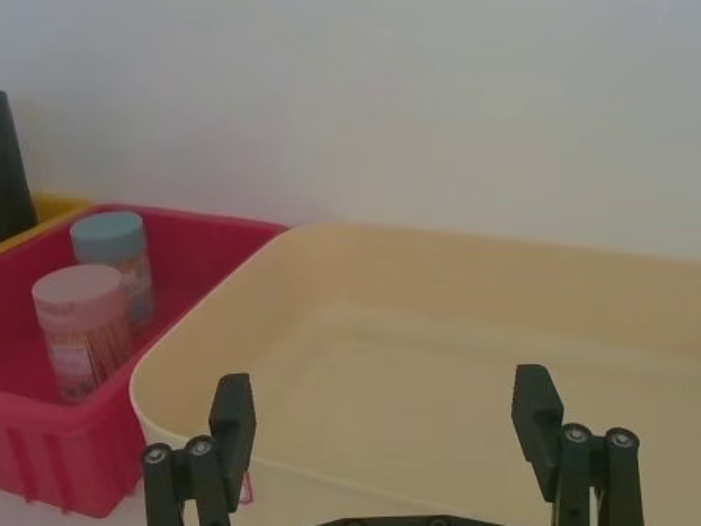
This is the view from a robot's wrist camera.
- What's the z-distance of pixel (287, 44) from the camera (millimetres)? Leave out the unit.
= 423
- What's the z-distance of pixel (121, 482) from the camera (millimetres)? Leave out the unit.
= 309
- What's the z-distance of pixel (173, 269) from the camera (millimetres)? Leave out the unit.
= 509
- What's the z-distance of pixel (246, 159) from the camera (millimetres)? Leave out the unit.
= 472
